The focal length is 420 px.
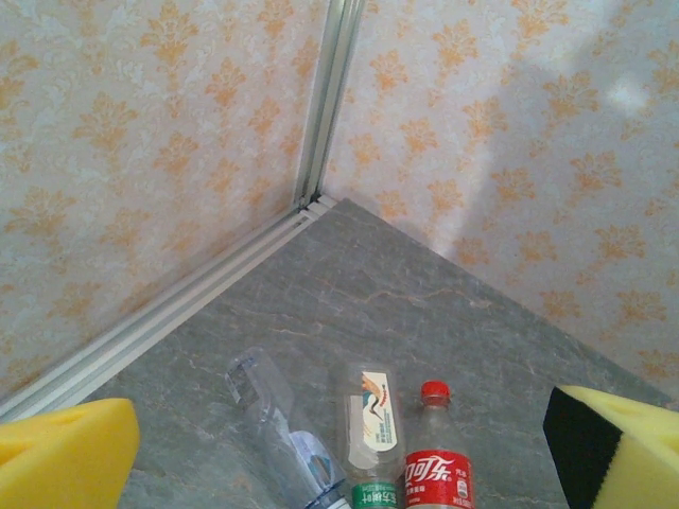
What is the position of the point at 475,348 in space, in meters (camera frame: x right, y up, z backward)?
(0.186, -0.122, -0.548)

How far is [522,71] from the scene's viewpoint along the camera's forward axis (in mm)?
468

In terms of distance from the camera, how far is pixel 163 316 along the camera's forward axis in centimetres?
50.9

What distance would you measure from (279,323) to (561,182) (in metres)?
0.385

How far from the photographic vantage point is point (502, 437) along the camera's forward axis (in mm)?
470

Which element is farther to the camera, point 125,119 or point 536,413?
point 536,413

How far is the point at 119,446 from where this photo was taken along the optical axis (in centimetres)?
8.9

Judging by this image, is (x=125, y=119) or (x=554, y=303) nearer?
(x=125, y=119)

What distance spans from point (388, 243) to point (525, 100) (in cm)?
27.4

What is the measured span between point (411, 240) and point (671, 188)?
33.3 centimetres

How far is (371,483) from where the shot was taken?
1.200ft

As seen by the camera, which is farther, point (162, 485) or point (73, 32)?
point (162, 485)

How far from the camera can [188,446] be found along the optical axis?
15.61 inches

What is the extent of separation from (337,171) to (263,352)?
1.197 feet

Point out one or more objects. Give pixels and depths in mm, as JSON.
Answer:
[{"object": "plastic bottles", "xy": [373, 423], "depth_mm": 390}, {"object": "table", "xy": [424, 308], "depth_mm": 578}]

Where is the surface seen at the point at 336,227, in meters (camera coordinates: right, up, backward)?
(0.004, 0.044, -0.655)

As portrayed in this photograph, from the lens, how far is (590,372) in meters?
0.560

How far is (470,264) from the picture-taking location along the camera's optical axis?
0.640 m
